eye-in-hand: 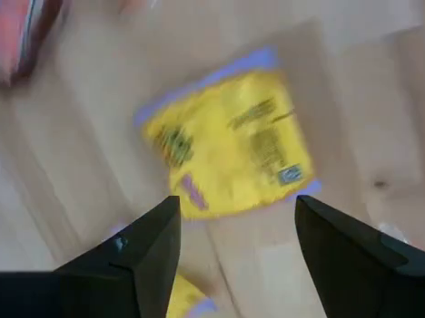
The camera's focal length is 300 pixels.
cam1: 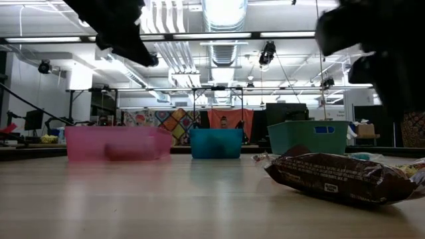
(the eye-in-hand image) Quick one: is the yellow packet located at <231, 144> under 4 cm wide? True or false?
False.
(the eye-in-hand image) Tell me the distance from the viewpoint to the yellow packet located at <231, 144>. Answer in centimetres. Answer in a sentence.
From the look of it, the yellow packet located at <231, 144> is 15.6 cm from the camera.
